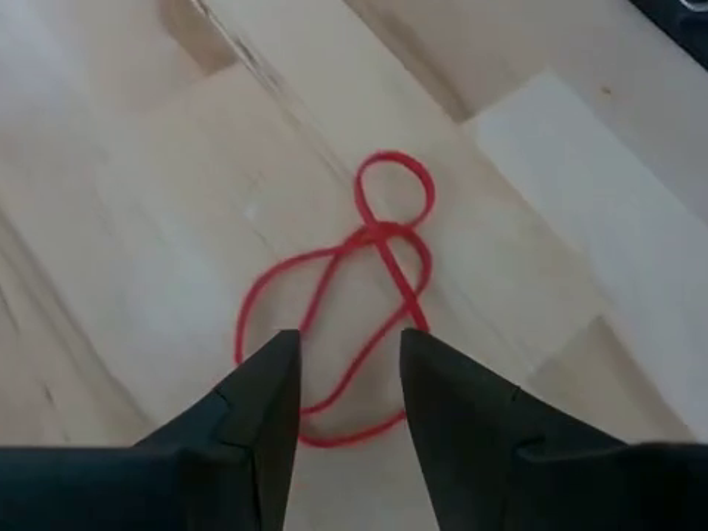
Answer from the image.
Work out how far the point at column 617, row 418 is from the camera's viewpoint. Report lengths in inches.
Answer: Maybe 5.1 inches.
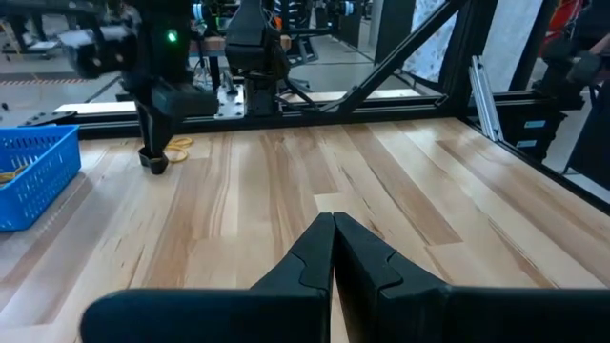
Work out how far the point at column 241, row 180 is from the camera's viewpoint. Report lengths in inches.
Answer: Maybe 15.5 inches.
